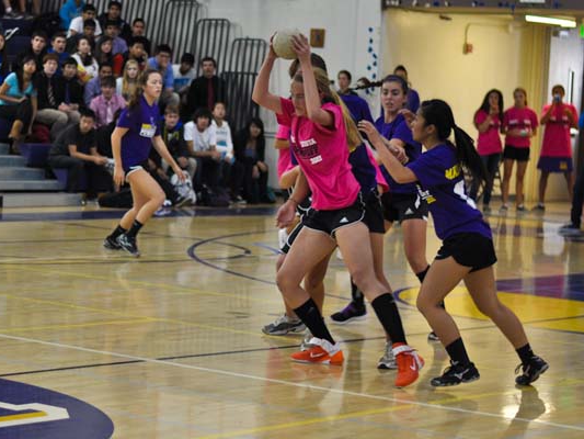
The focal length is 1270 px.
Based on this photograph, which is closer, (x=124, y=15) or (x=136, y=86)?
(x=136, y=86)

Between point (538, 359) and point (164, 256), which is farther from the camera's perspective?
point (164, 256)

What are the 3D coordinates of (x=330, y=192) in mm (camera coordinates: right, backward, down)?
(225, -7451, -157)

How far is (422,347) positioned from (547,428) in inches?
90.5

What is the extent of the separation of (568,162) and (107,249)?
13.2 metres

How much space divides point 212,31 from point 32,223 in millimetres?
9648

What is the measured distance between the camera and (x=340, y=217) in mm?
7432

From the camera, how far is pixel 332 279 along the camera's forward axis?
1178 centimetres

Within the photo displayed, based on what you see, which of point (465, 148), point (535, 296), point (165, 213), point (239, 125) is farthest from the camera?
point (239, 125)

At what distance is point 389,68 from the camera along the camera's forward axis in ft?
74.6

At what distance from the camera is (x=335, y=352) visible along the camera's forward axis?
300 inches

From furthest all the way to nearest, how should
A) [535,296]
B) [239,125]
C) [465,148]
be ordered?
[239,125] → [535,296] → [465,148]

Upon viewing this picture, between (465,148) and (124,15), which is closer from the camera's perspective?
(465,148)

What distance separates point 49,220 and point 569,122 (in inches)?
450

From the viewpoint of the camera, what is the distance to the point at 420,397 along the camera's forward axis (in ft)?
22.0

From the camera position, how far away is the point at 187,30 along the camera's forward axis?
965 inches

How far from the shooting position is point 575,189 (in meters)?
17.8

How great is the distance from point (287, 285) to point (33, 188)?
12.1m

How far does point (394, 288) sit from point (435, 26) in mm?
13354

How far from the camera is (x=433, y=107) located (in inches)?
282

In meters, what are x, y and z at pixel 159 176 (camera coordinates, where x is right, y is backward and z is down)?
(-2.04, -19.55, -0.67)

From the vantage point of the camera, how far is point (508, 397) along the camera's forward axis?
679 cm

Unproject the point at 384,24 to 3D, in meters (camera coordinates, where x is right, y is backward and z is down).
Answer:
(1.63, -22.56, -3.45)
